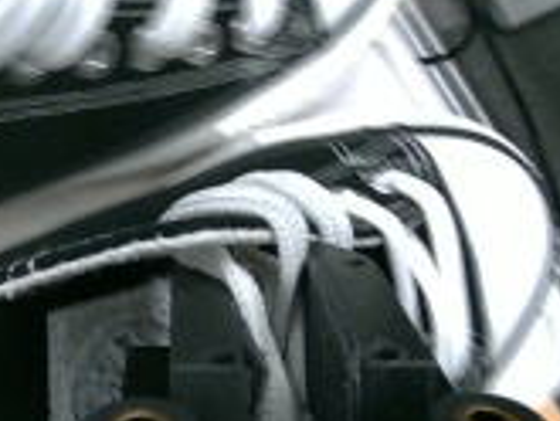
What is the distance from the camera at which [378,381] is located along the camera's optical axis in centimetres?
7.4

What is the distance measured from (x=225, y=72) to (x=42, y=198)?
0.052 meters

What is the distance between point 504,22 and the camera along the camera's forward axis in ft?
4.938

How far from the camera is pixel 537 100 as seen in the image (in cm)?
150.9

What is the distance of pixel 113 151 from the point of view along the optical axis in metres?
0.160

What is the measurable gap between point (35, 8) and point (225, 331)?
8.0cm

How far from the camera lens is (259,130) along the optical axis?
17.9 centimetres

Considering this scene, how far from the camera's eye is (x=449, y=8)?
147.3cm

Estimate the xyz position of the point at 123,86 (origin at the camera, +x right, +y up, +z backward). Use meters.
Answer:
(-0.033, 0.026, -0.156)

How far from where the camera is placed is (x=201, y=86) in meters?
0.170

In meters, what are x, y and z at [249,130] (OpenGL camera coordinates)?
(-0.008, 0.019, -0.178)

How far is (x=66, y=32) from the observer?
14.0 centimetres

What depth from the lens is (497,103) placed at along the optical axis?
146.3 centimetres

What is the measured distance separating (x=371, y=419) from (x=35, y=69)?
98 mm

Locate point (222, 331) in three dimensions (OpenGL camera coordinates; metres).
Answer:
(-0.007, -0.014, -0.083)
